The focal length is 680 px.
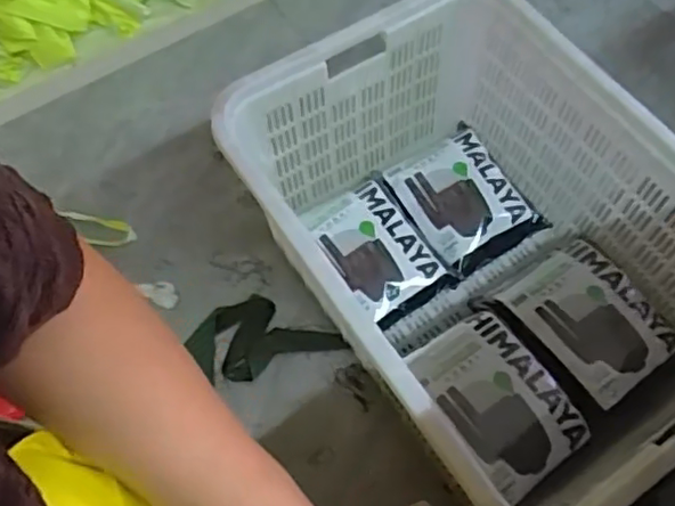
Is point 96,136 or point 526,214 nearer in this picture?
point 526,214

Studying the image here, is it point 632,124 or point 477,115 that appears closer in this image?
point 632,124

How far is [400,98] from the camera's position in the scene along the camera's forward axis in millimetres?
1329

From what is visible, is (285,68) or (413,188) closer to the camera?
(285,68)

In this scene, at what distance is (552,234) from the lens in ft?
4.403

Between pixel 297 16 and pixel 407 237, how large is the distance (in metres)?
0.758

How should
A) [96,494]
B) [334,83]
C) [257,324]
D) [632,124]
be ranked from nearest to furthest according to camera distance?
[96,494]
[632,124]
[334,83]
[257,324]

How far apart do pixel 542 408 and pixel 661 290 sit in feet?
1.020

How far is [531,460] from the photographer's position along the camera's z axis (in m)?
1.103

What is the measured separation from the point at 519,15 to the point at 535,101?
162mm

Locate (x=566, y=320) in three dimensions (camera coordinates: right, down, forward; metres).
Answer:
(0.391, 0.116, 1.145)

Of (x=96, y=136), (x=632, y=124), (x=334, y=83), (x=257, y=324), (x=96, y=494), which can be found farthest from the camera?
(x=96, y=136)

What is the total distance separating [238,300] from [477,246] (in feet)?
1.568

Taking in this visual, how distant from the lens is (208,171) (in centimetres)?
145.9

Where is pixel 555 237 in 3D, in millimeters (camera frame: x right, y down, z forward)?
(436, -31, 1339)

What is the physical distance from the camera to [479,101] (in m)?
1.341

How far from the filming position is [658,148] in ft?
3.462

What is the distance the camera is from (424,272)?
127.3cm

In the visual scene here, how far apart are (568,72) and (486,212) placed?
316 mm

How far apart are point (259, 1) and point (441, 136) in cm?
67.4

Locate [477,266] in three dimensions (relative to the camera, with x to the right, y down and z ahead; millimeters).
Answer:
(275, 26, 1326)

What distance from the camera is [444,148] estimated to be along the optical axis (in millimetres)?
1391

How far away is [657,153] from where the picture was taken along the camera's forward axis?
1.060 metres
